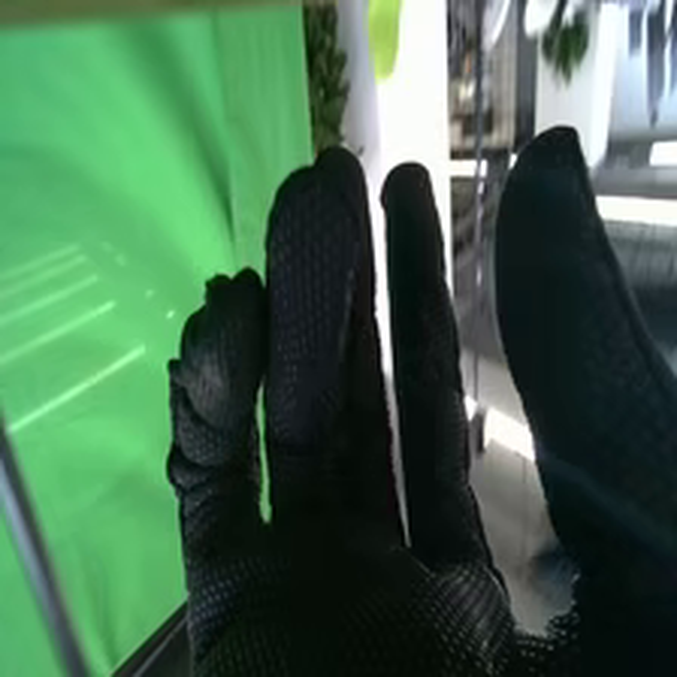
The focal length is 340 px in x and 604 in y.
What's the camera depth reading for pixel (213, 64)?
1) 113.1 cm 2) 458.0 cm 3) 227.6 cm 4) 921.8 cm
1
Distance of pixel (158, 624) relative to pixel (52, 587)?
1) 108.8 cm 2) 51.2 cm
1
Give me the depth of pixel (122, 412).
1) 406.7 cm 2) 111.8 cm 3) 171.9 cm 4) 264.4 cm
2
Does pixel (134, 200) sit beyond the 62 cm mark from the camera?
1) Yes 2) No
1
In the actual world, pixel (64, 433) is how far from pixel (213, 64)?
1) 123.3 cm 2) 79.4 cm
2
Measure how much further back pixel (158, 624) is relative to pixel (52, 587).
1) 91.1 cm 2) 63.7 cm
1
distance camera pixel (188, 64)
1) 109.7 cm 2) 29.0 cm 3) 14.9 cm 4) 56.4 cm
1
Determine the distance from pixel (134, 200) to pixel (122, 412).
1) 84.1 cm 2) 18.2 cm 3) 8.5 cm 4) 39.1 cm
4
